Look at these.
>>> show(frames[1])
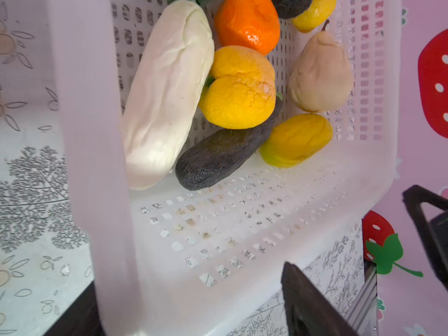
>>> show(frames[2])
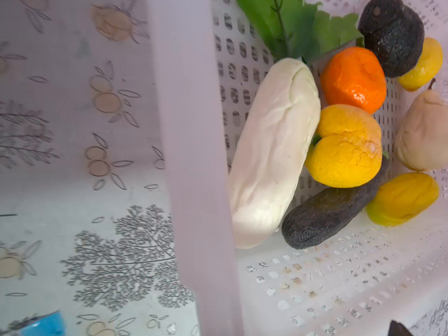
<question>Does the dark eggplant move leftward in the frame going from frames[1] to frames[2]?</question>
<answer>No.</answer>
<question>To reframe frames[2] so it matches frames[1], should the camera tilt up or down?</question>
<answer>Down.</answer>
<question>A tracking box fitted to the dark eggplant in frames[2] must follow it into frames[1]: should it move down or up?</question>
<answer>Up.</answer>
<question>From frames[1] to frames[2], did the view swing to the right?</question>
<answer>No.</answer>
